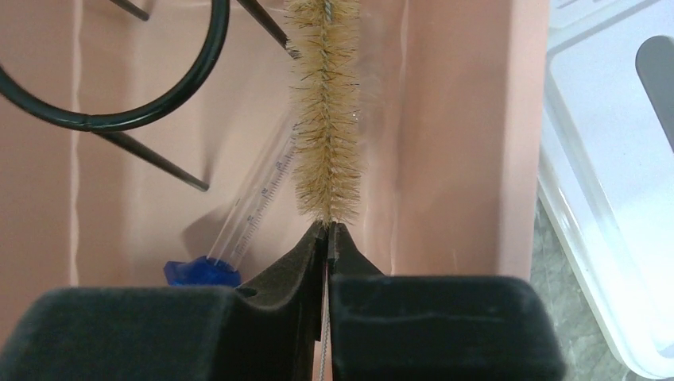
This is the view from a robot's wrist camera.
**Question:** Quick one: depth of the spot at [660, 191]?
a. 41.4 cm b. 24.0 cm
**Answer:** b

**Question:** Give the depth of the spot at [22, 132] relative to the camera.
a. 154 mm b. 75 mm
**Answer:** a

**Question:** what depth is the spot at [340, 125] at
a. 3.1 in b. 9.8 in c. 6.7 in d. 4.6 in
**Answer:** d

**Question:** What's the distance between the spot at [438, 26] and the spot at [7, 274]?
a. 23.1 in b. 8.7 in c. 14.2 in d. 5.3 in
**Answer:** b

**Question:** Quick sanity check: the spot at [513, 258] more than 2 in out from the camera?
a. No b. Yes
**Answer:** b

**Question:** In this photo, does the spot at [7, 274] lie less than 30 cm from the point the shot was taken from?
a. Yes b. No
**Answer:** a

